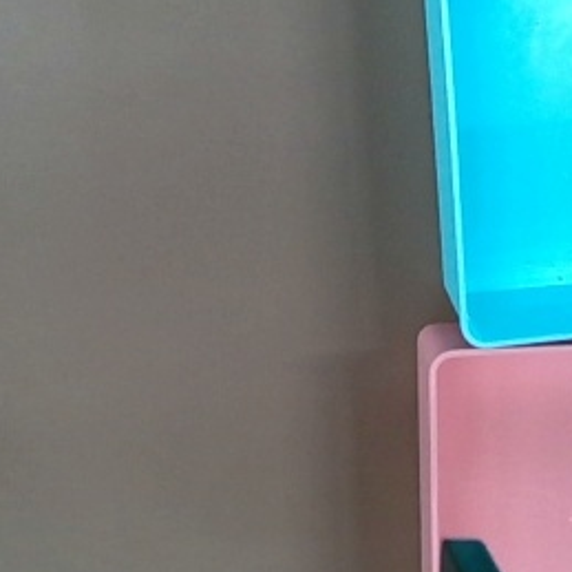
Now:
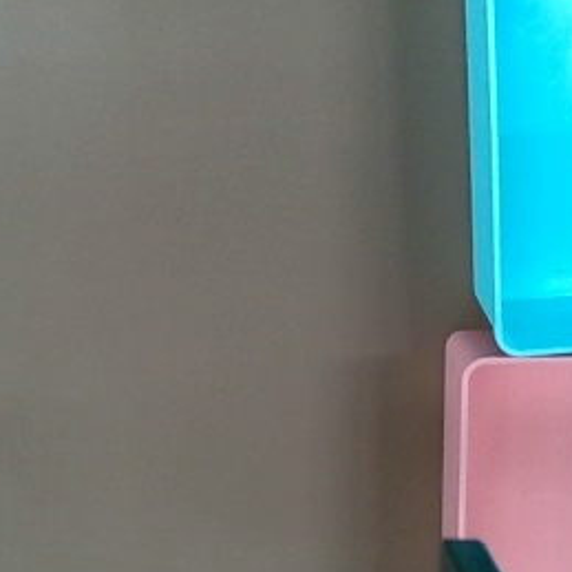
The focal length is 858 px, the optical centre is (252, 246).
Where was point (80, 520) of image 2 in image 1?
[59, 525]
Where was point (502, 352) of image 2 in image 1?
[469, 344]
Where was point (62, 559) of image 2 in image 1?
[43, 565]
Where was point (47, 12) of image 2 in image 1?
[8, 18]
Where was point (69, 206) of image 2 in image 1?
[37, 212]
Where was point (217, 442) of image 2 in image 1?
[193, 443]
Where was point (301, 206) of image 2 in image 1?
[268, 205]
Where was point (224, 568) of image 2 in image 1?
[204, 569]
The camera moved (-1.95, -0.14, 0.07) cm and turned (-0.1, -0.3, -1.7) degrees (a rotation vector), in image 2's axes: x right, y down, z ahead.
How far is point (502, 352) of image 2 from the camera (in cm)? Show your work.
Match in image 1: (469, 344)
Lens distortion: small
Without the rotation = (469, 344) rotated by (0.1, 0.3, 1.7) degrees = (471, 349)
Disparity in x = 471 - 502 = -31 px
Pixels from centre = 471 - 252 = 219 px
Depth = (focal length * move right - pixels from centre * move ahead) / disparity = (858 * (-1.95) - 219 * 0.07) / (-31) = (-1673.1 - 15.33) / (-31) = -1688.43 / (-31) = 54.5 cm
